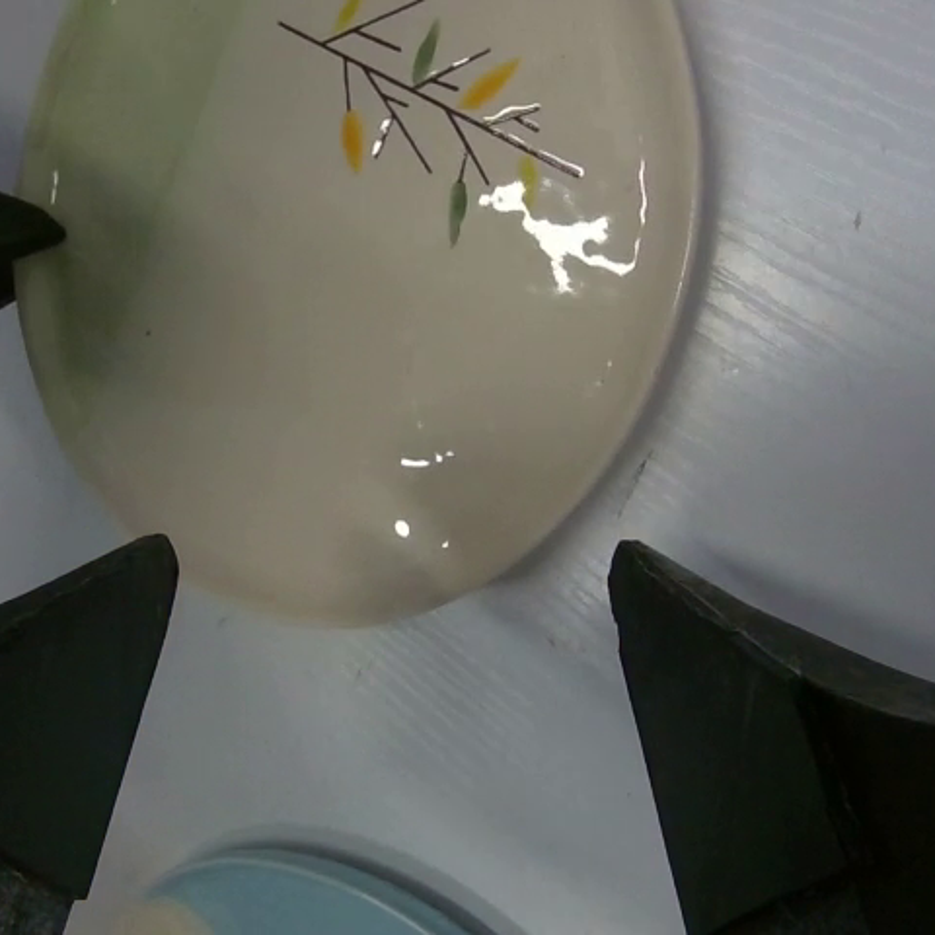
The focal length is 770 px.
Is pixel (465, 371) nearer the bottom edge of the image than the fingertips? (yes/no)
No
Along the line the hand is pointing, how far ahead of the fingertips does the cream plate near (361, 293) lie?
7.6 centimeters
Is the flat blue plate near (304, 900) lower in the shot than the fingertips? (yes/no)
Yes
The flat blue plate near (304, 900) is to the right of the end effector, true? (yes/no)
No
